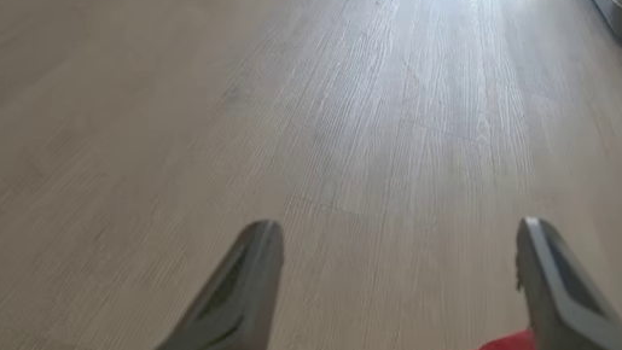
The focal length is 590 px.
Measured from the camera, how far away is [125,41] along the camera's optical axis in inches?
44.67

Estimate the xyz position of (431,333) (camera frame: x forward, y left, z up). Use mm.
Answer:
(709, -146, -194)

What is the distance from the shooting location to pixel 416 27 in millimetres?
1505

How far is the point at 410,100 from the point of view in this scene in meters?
1.174

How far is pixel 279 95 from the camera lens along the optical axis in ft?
3.571

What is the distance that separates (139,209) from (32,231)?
0.393 ft

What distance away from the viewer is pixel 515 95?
1294 mm

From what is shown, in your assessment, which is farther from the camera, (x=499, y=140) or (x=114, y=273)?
(x=499, y=140)

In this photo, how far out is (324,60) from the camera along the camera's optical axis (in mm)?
1237

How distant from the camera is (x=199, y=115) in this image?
0.995m

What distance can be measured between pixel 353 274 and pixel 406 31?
87.1cm

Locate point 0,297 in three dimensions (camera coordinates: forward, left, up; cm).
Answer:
(66.2, 31.3, -12.5)

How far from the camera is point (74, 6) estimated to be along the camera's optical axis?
1.200m

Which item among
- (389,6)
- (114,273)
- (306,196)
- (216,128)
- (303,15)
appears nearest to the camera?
(114,273)

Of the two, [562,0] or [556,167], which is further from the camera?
[562,0]

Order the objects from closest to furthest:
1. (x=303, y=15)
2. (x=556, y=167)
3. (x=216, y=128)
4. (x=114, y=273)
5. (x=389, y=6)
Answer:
(x=114, y=273) < (x=216, y=128) < (x=556, y=167) < (x=303, y=15) < (x=389, y=6)

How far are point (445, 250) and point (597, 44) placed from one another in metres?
1.244

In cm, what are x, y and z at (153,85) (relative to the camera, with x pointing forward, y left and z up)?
(104.1, 25.7, 15.1)

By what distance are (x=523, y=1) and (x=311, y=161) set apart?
52.05 inches

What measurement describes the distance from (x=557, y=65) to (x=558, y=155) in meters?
0.482

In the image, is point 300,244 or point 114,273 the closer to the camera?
point 114,273

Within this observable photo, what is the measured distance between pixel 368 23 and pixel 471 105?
0.381 metres

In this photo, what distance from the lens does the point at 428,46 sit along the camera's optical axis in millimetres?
1419
